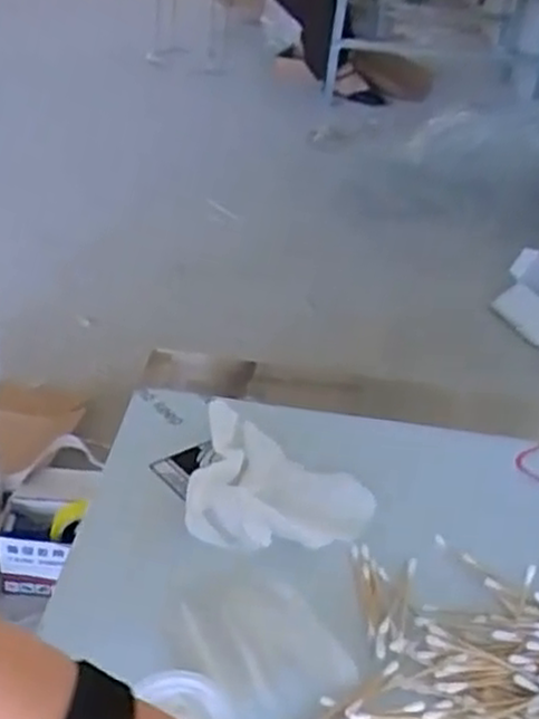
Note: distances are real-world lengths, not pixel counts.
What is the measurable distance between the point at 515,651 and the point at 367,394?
27.1cm

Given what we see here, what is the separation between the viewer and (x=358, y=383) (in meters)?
0.69

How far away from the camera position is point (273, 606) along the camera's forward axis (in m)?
0.47

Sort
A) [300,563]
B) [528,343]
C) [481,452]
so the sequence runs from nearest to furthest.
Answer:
[300,563] → [481,452] → [528,343]

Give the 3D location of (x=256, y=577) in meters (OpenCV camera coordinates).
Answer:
(-0.008, 0.131, 0.487)

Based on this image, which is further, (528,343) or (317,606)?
(528,343)

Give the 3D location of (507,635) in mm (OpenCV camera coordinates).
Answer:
(131, 153, 458)

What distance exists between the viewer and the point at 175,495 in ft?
1.84

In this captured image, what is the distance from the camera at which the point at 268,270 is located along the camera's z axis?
181.2cm

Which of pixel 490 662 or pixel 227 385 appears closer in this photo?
pixel 490 662

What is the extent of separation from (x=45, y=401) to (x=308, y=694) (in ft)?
3.35

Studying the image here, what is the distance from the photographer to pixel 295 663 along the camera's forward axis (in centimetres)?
43.9

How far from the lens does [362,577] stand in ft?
1.63

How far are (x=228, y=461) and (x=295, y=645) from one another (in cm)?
13.6

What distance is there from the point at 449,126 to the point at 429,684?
229.1 cm

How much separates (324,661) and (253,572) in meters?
0.07

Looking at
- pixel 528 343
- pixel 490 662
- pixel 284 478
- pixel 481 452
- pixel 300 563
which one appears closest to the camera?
pixel 490 662

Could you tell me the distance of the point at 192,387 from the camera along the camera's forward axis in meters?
0.67

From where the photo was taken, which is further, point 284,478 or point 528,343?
point 528,343

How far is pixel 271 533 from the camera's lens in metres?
0.51

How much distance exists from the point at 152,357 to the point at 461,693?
1.277ft

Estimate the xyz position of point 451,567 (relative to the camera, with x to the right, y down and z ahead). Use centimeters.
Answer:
(11.3, 13.1, 51.9)

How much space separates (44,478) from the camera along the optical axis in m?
1.10
